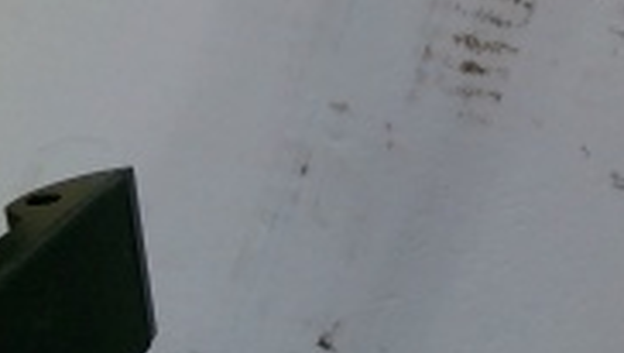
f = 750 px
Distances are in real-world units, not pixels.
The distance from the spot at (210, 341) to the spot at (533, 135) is 16.7 centimetres.
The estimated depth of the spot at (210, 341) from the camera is 33.8 centimetres.
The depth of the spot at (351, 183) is 32.9 centimetres.
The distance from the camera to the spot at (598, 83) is 30.8 centimetres.
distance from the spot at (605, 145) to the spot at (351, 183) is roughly 11.2 centimetres
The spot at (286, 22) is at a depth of 34.2 centimetres.
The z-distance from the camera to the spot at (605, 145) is 30.5 centimetres.
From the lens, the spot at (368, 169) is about 32.8 centimetres away.
